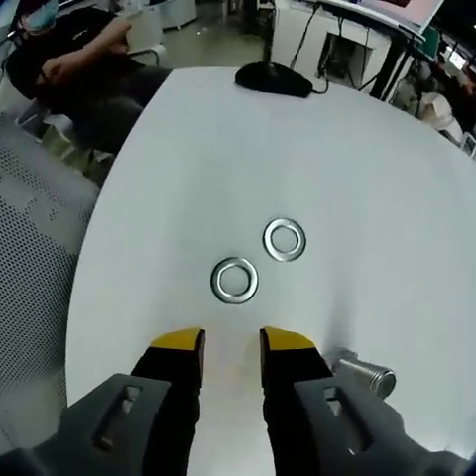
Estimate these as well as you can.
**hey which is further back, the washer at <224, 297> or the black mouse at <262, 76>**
black mouse

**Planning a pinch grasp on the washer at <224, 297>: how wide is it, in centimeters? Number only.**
3.6

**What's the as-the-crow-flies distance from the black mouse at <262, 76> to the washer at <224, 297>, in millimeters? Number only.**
287

